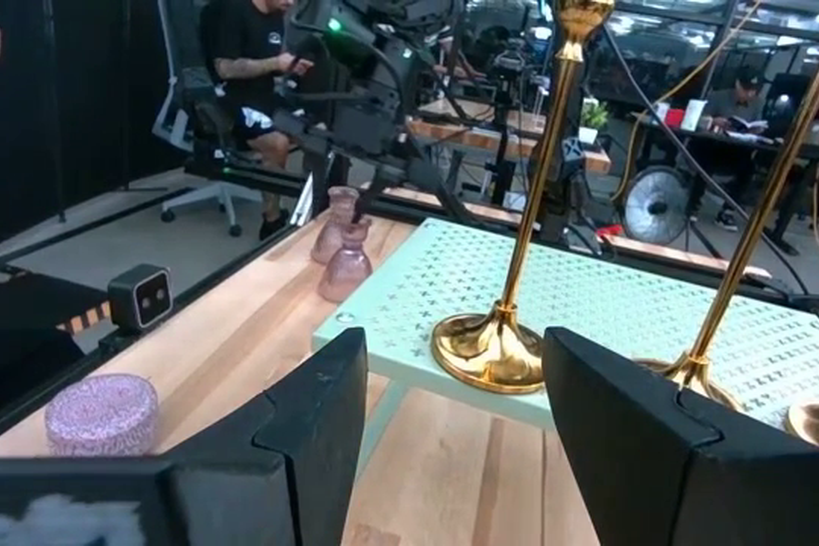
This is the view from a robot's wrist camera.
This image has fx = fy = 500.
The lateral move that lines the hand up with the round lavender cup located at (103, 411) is 8.3 in left.
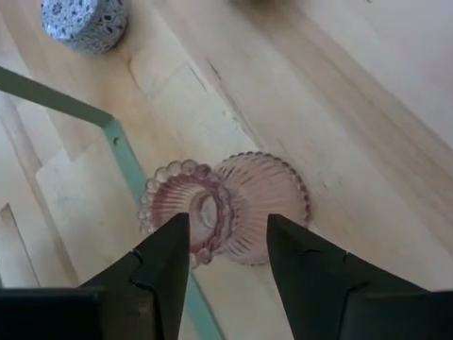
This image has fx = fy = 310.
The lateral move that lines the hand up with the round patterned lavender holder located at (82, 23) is 3.7 in left.
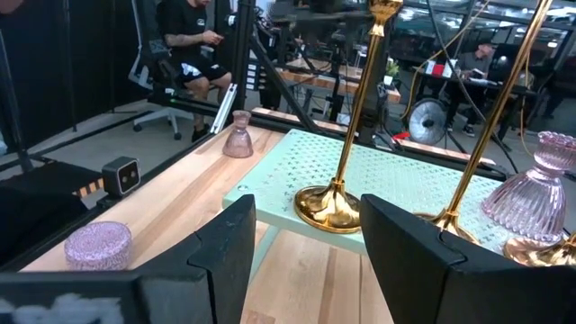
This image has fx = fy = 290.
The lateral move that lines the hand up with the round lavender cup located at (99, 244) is 8.2 in left.
